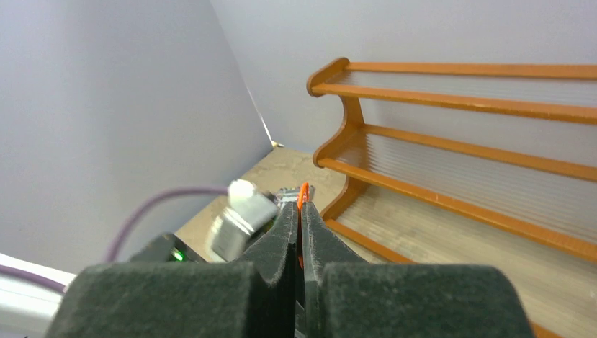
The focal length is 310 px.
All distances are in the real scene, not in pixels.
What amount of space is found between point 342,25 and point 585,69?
39.0 centimetres

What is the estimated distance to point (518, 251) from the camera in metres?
0.497

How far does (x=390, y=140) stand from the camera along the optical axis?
0.607 meters

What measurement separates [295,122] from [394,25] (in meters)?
0.437

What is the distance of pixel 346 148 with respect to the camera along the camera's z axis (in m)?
0.647

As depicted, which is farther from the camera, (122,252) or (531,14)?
(122,252)

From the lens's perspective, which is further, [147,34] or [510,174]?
[147,34]

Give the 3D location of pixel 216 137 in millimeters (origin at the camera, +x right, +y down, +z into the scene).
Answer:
(-246, -95, 944)

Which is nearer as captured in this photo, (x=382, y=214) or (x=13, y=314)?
(x=13, y=314)

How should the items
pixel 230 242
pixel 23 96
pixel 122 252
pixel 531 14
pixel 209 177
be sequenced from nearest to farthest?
pixel 230 242, pixel 531 14, pixel 23 96, pixel 122 252, pixel 209 177

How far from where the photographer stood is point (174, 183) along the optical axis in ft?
2.889

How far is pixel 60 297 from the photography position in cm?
28.4

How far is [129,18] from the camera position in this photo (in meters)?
0.725

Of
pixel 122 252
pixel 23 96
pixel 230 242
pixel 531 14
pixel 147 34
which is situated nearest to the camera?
pixel 230 242

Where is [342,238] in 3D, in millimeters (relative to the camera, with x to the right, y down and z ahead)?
(90, 141, 636)

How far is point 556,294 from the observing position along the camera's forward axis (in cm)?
43.1

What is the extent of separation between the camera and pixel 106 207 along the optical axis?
0.769 m

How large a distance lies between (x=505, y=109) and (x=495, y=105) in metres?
0.012

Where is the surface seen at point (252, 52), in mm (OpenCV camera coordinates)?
(-125, -316, 854)

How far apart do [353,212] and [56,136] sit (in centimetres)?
66.4

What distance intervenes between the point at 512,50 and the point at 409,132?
203 millimetres

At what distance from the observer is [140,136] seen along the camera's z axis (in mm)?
792

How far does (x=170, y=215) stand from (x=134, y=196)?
0.116 meters
